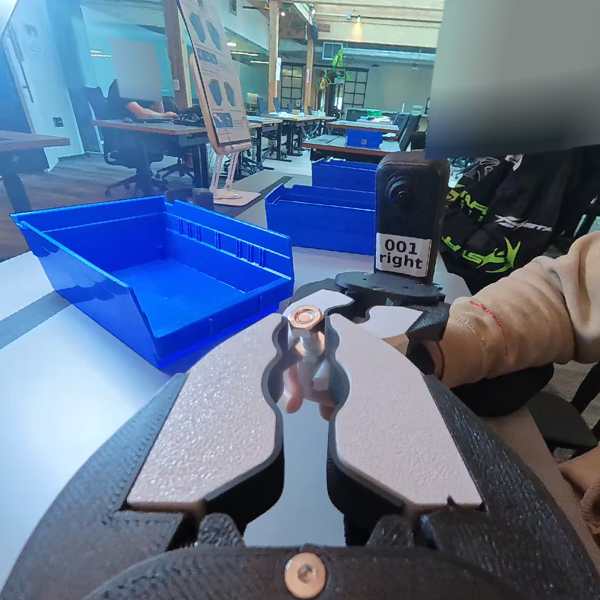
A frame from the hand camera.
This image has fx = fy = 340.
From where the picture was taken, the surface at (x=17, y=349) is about 14.8 in away.
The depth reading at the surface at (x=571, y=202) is 32.5 in.
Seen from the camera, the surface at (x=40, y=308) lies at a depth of 17.9 in.
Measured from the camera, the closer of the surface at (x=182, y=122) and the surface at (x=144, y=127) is the surface at (x=144, y=127).
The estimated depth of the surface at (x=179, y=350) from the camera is 13.9 in.
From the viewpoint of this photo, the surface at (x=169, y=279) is 21.5 in away.
